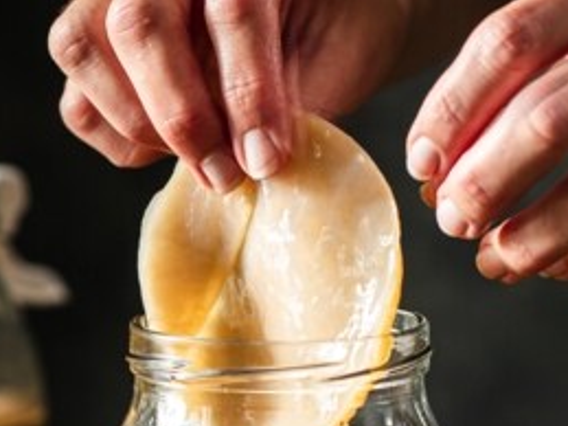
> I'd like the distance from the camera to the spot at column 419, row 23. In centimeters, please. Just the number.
114.5
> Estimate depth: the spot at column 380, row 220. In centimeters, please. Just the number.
91.9
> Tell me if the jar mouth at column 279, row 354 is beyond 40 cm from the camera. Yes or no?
Yes.
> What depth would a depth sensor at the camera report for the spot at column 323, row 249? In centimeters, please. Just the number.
92.3
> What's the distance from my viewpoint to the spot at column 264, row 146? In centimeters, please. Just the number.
92.1
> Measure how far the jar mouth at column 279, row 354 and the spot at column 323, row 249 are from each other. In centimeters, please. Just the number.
3.5
